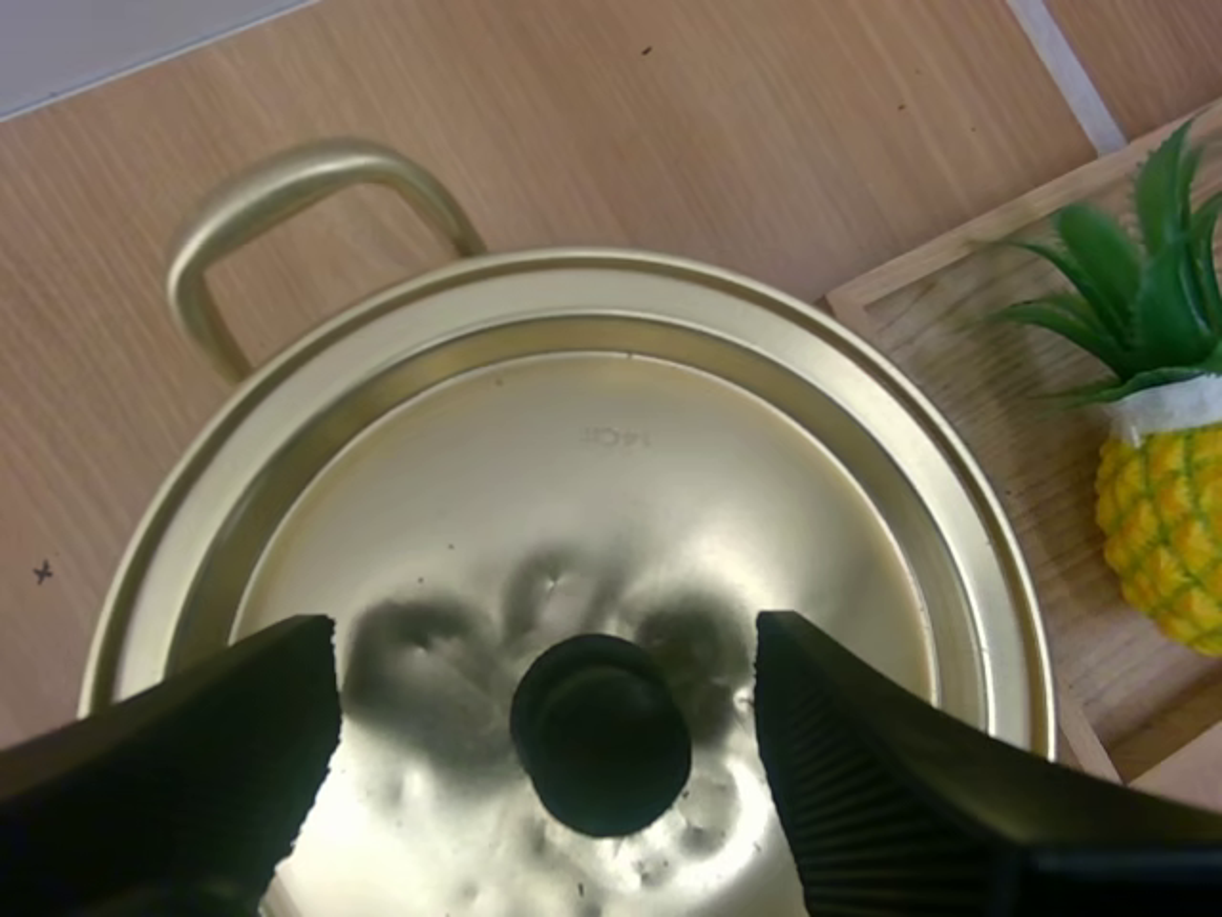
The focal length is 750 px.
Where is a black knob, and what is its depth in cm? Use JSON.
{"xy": [602, 734], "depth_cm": 10.5}
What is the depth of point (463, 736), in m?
0.128
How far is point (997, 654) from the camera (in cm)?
14.2
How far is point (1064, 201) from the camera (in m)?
0.216
